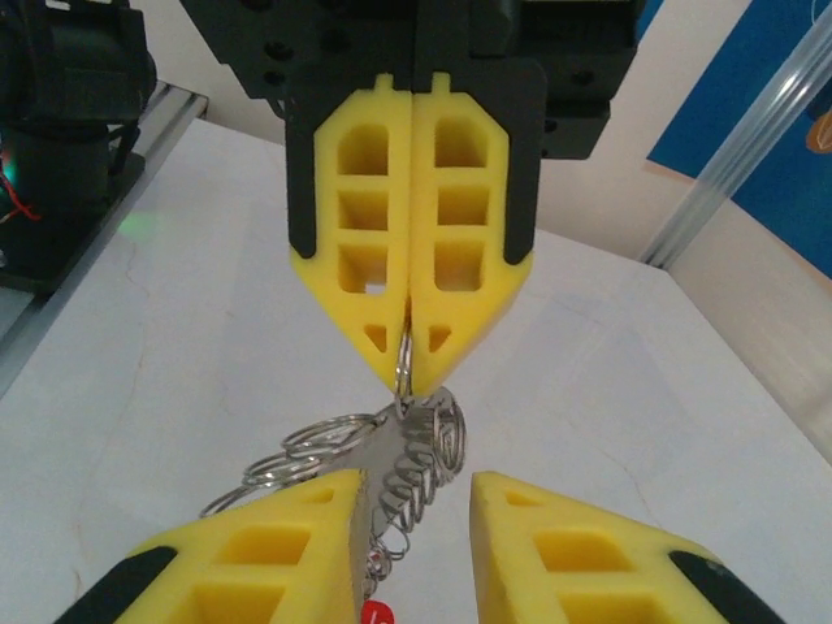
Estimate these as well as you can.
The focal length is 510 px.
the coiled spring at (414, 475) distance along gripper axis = 1.6 cm
